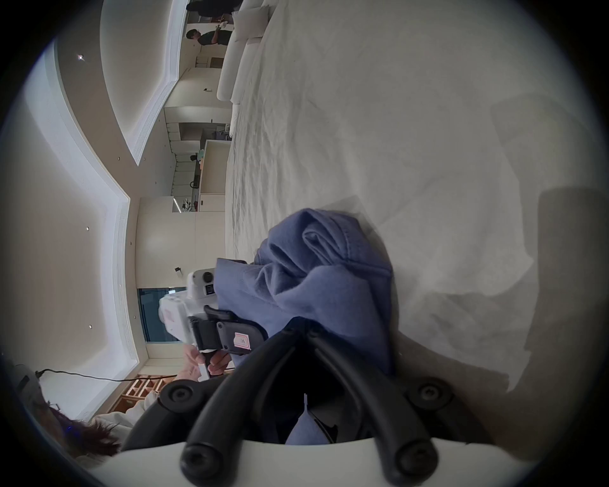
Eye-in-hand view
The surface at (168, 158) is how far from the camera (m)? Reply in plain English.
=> 4.40 m from the camera.
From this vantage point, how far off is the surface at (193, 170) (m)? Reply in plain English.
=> Its depth is about 5.77 m.
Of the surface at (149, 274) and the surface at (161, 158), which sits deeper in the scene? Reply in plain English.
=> My answer is the surface at (161, 158).
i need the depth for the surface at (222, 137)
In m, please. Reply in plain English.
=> It's about 4.39 m away.
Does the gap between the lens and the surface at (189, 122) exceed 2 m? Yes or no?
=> yes
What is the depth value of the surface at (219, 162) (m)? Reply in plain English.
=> Roughly 3.96 m from the viewpoint.
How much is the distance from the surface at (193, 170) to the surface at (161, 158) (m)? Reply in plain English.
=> I get 2.03 m.
